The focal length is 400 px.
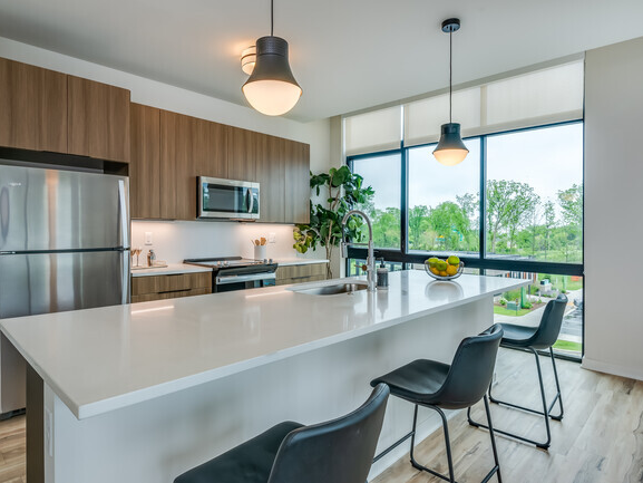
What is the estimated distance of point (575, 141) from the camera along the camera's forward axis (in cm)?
382

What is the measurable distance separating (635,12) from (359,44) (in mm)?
1825

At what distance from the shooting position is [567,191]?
152 inches

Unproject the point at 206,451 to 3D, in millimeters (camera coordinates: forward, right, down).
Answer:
(1352, -395, 720)

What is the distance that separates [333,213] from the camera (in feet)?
17.4

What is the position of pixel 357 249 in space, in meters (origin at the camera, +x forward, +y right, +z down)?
(5.65, 0.51, 0.11)

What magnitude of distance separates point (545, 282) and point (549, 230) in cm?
53

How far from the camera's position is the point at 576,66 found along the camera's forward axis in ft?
12.3

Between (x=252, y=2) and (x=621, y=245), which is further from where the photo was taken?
(x=621, y=245)

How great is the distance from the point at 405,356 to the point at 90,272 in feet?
7.58

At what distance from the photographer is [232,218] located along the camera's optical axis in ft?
13.8

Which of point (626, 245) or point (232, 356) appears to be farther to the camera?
point (626, 245)

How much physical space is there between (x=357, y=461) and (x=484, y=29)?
3030 millimetres

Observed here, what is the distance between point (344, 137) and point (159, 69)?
112 inches

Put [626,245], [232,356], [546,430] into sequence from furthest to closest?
[626,245] → [546,430] → [232,356]

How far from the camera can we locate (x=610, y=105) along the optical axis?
352 centimetres

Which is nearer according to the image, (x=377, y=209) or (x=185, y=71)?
(x=185, y=71)

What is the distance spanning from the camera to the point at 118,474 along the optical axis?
3.78 ft

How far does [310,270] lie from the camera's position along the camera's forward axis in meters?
4.78

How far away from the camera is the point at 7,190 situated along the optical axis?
2.52 metres

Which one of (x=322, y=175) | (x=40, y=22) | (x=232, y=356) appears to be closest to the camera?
(x=232, y=356)

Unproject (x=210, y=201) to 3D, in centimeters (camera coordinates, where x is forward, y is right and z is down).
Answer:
(400, -113, -41)

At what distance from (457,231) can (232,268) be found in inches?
103
